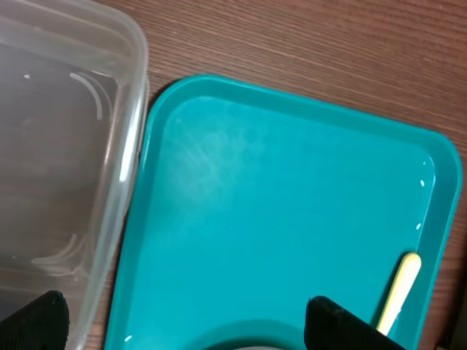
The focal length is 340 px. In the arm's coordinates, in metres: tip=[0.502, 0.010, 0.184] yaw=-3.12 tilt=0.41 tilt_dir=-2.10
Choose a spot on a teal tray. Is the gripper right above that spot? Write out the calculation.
Teal tray: at (295, 188)
Spot straight below the gripper: (137, 207)
Gap right in the picture ≈ 0.137 m
Gap up in the picture ≈ 0.012 m
Picture right, in the arm's axes = (cos(yaw), sin(yaw)) = (cos(-3.12), sin(-3.12)) = (-1.000, -0.022)
Picture up, in the arm's axes = (-sin(yaw), cos(yaw)) = (0.022, -1.000)
Move = gap right × picture right + gap up × picture up = 0.137 × (-1.000, -0.022) + 0.012 × (0.022, -1.000) = (-0.137, -0.015) m
New position = tip + move = (0.502, 0.010) + (-0.137, -0.015) = (0.365, -0.005) m
Distance to move = √((-0.137)² + (-0.015)²) = 0.138 m
Lined up (within 0.02 m)? 0.138 ≥ 0.02, so no
